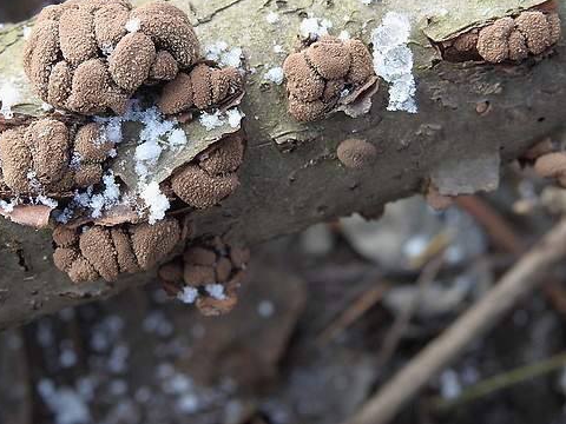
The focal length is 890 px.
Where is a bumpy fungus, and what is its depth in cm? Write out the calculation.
Pixel: (105, 51)
Opposite edges: (22, 65), (195, 37)
Apparent size = sqrt((195 - 22)^2 + (65 - 37)^2) = 175 px
Physical size ≈ 1.9 cm
Distance from the camera = focal length * physical size / apparent size = 890 * 1.9 / 175 = 9.7 cm
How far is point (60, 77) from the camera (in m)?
0.096
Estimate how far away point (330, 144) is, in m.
0.108
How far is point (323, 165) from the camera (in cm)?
11.0
